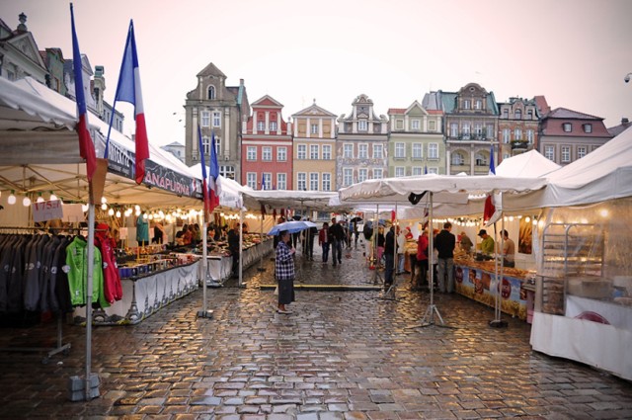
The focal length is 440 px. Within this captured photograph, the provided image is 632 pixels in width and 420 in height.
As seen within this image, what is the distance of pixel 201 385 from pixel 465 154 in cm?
4912

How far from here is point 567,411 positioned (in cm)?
472

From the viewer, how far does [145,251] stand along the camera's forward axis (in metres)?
12.9

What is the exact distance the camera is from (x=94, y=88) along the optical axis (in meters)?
37.7

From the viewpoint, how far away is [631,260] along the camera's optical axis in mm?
6180

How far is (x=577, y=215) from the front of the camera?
711cm

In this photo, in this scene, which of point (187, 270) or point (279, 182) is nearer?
point (187, 270)

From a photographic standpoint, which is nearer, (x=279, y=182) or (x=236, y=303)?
(x=236, y=303)

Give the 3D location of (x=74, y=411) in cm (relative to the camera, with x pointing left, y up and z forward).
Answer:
(246, -205, 451)

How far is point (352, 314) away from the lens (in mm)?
9547

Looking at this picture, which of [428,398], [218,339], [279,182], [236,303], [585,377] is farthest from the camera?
[279,182]

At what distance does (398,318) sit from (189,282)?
577 centimetres

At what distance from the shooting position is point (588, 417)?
4.58 metres

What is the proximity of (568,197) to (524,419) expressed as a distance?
3734 millimetres

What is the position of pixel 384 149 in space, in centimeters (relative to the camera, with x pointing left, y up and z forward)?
(-766, 672, 4944)

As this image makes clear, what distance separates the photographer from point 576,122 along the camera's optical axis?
50562 mm

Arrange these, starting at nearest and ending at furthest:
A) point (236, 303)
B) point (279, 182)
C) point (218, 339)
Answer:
point (218, 339), point (236, 303), point (279, 182)

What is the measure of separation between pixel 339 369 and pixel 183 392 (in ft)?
6.67

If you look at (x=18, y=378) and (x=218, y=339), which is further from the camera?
(x=218, y=339)

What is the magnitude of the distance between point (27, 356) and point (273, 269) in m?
12.4

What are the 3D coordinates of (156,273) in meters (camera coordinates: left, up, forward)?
(3.33, -1.32, 9.26)

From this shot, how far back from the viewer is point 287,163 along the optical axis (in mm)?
48438

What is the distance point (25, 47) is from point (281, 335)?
28792 millimetres
